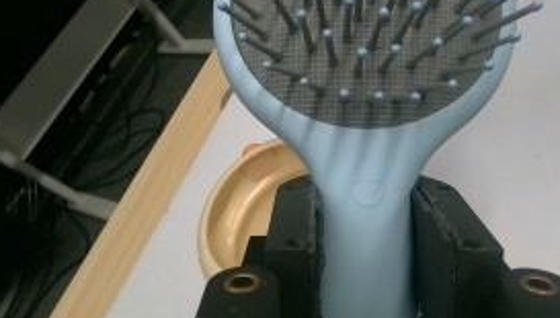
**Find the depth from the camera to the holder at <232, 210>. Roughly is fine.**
That's 0.3 meters.

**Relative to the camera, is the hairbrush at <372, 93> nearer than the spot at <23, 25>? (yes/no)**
Yes.

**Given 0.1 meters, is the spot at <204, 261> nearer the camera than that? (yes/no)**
No.

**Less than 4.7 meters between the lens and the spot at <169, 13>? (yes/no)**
Yes.

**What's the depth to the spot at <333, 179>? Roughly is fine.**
The camera is 0.1 meters from the spot at <333, 179>.

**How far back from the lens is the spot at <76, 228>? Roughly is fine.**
Depth: 1.6 meters.

